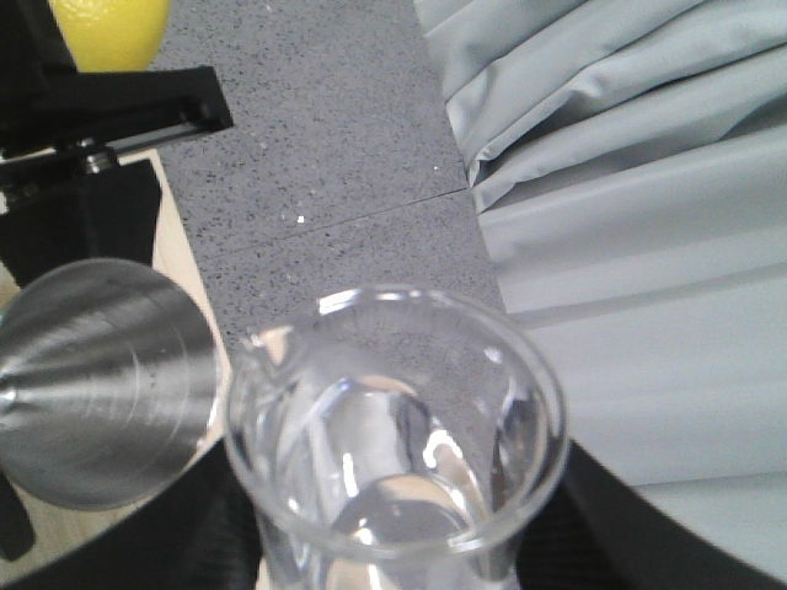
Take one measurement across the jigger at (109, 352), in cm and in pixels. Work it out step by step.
Physical size ≈ 4.5 cm
Endpoints: (109, 258), (109, 507)
Size in pixels = 507 − 258 = 249 px
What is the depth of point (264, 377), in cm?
10.3
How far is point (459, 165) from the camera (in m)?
0.57
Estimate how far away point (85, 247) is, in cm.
13.1
